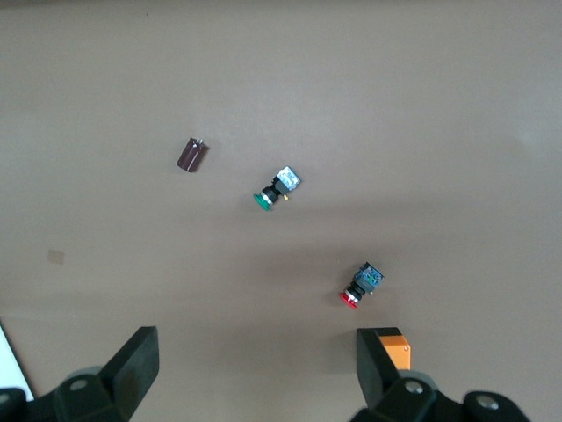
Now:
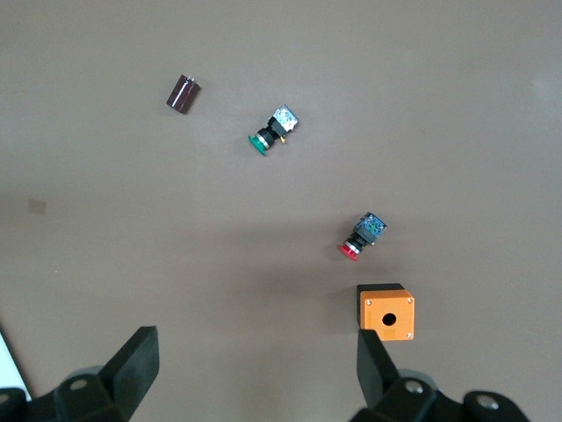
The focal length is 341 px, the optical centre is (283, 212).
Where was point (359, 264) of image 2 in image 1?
[358, 311]
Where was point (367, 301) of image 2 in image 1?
hidden
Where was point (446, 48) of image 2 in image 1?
[440, 111]
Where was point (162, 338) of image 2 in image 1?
[173, 378]
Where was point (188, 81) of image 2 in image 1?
[196, 144]
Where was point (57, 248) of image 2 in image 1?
[75, 295]
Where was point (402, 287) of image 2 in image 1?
[399, 333]
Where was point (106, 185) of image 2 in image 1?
[121, 238]
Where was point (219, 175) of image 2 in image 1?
[227, 228]
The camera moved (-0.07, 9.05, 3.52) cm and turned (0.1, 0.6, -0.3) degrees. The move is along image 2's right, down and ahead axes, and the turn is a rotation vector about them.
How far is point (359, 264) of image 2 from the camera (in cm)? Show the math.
Same point in image 1: (358, 311)
Lens distortion: small
Corrected for the turn = (358, 311) rotated by (-0.1, -0.6, 0.3) degrees = (354, 312)
Disparity in y = 312 - 264 = 48 px
Pixels from centre = 312 - 212 = 100 px
Depth = (focal length * move down - pixels from centre * move ahead) / disparity = (341 * 9.05 - 100 * 3.52) / 48 = (3086.05 - 352) / 48 = 2734.05 / 48 = 57.0 cm
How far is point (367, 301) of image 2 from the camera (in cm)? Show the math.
Same point in image 1: hidden, so can't triangulate
Estimated depth ≈ 52.4 cm
